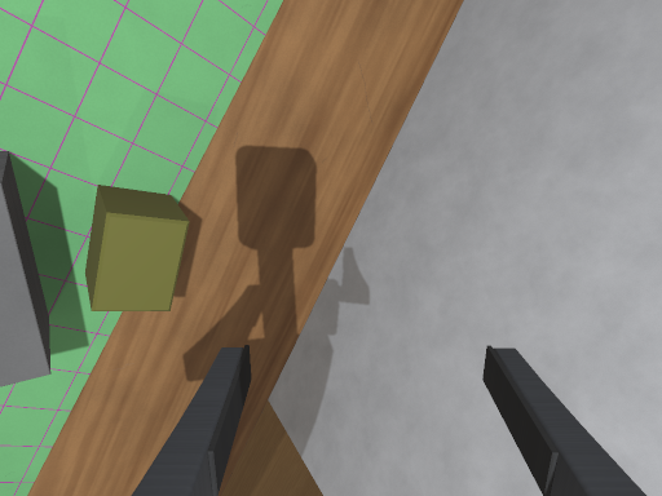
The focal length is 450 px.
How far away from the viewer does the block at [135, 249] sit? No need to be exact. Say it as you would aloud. Eighteen centimetres
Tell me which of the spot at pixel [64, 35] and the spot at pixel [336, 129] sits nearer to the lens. The spot at pixel [64, 35]
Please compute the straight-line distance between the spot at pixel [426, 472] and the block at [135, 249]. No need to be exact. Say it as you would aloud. Fifty-three centimetres
